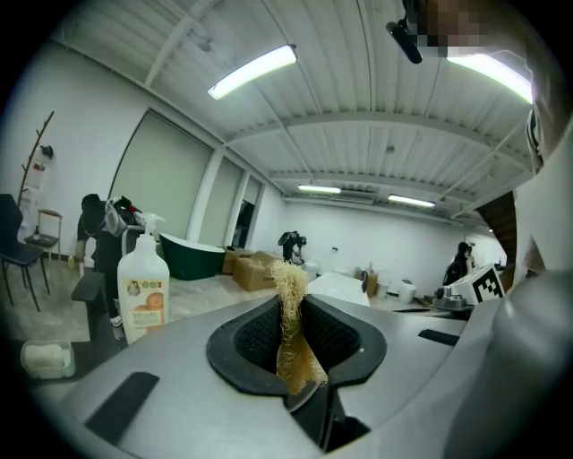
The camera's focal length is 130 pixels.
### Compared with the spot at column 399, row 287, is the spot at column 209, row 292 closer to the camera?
yes

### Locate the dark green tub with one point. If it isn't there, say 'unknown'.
column 193, row 255

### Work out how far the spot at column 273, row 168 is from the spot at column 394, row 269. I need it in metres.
approximately 4.81 m

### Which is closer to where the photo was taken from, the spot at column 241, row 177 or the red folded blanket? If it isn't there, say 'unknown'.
unknown

